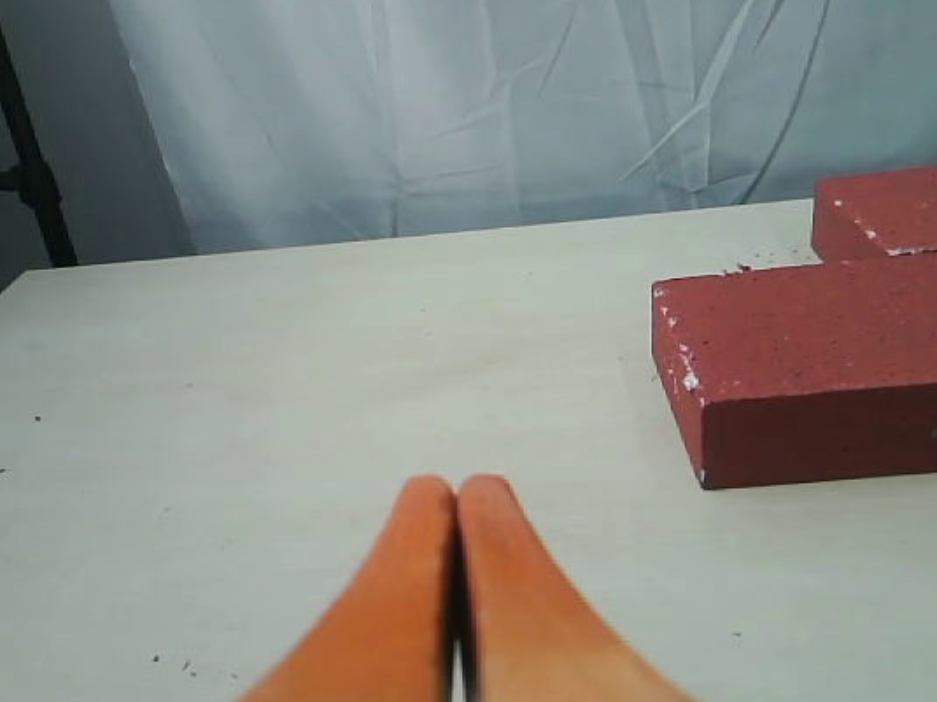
The arm's lateral step to align the jaws with the brick at (831,370) is 0.17 m to the right.
Along the camera's viewing axis, the brick at (831,370) is 0.38 m out.
